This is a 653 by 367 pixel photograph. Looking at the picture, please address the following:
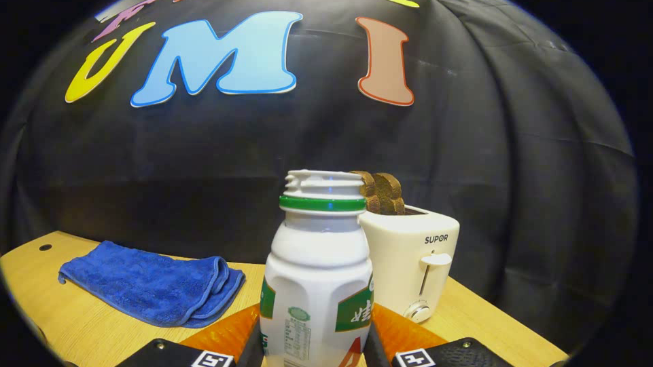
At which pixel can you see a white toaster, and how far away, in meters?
(413,264), 0.183 meters

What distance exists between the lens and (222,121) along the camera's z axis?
0.379m

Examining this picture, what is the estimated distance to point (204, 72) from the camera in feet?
1.148

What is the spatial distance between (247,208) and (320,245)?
1.221 feet

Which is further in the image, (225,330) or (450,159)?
(450,159)

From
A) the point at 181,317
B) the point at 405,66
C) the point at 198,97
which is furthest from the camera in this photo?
the point at 405,66

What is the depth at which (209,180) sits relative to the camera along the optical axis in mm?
388

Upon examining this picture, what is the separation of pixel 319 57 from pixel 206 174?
0.374m

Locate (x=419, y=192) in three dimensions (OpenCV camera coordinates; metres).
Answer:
(0.224, 0.021, 0.488)

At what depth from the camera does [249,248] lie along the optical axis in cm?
41.9

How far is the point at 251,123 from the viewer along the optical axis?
393mm

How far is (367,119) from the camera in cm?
45.3

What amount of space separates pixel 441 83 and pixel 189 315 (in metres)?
0.763

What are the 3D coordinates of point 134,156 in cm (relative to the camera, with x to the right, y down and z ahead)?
(-42.1, -8.8, 33.7)

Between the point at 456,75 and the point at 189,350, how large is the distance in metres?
0.779

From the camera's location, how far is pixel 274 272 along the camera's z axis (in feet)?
0.252

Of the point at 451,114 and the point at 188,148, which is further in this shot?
the point at 451,114

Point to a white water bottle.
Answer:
(314, 298)

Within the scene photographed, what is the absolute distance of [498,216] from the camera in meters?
0.510
